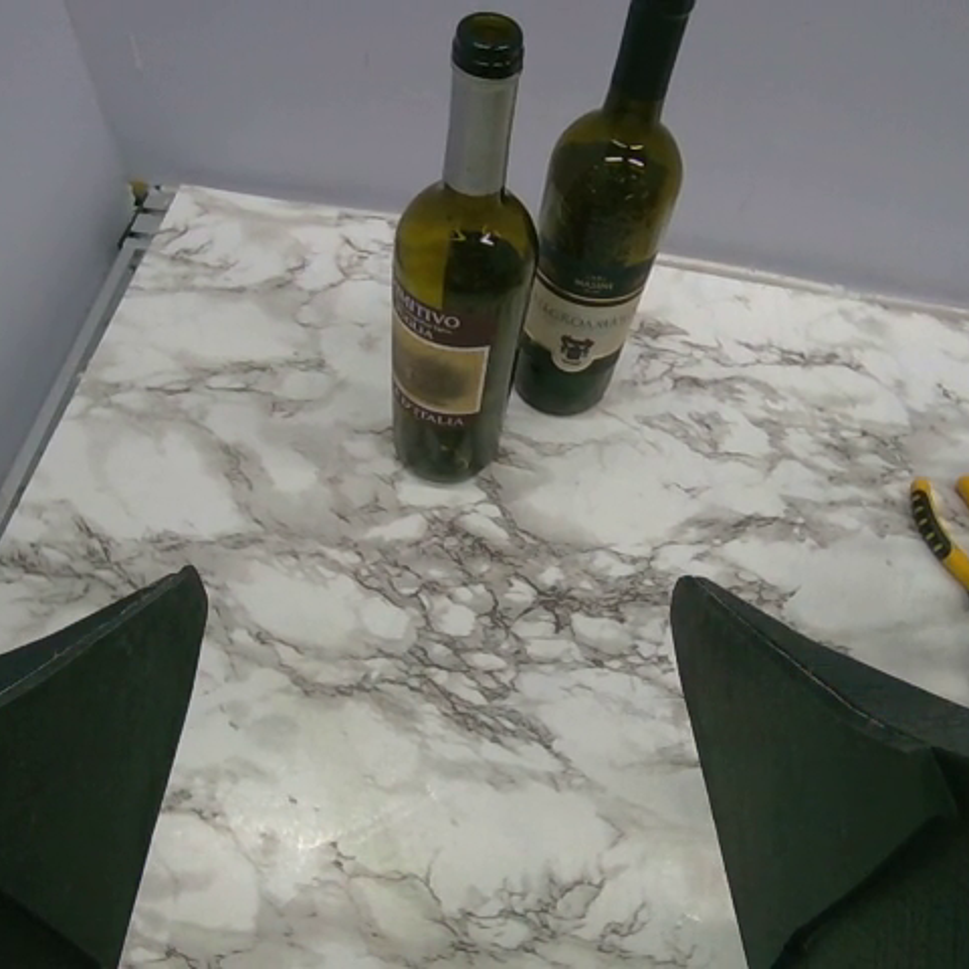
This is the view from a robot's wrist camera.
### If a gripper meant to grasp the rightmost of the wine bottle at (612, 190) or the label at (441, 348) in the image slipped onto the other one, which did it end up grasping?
the label

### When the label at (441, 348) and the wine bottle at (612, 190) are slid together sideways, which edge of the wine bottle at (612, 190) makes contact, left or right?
left

